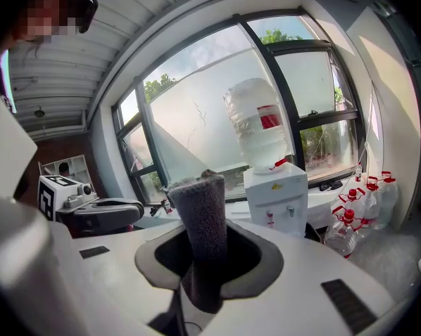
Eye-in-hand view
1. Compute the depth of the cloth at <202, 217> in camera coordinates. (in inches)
Approx. 2.7 inches.
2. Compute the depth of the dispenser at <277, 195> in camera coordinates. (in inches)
Approx. 17.4 inches.
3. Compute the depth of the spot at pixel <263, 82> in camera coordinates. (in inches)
Approx. 15.3 inches.
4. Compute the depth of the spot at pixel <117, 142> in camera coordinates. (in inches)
Approx. 66.8 inches.
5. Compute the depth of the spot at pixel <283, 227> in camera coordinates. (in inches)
Approx. 19.5 inches.
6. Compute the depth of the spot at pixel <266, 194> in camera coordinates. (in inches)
Approx. 17.9 inches.
